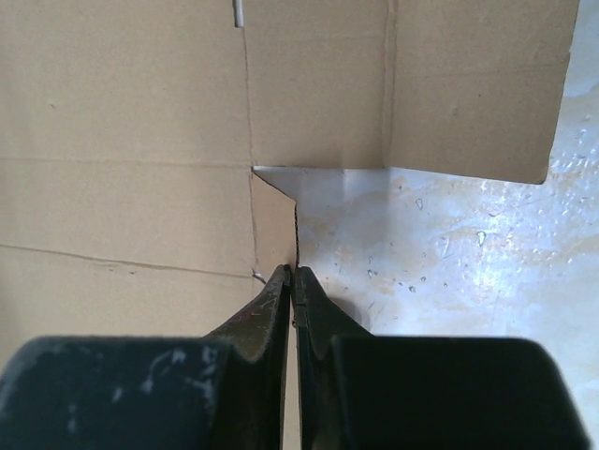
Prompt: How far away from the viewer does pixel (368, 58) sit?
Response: 14.6 cm, roughly.

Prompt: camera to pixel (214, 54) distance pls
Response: 16.4 cm, roughly.

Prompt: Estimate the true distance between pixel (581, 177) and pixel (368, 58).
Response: 9.5 cm

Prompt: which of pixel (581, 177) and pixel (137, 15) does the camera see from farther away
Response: Pixel (137, 15) sits farther back.

